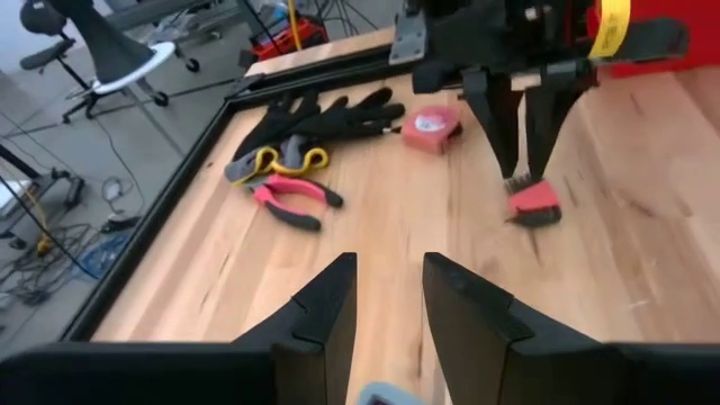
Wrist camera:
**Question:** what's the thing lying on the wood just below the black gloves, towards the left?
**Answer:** it's a pair of pliers with pink and black handles.

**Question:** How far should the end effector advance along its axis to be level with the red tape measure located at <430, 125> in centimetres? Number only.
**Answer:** 31.5

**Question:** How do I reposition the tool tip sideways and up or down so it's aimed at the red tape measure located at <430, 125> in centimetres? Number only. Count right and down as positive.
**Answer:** [6.3, -0.1]

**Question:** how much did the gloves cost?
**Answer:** can't tell from a photo.

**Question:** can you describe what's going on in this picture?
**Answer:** a wooden workbench with a black edge has some hand tools and gloves lying on it, and a black robot gripper is reaching down to a small red and black object. another dark gripper's fingers poke in from the bottom of the view. behind the bench there's a floor with chairs and lots of loose cables.

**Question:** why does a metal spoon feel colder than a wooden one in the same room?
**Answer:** metal conducts heat away from your hand faster than wood does.

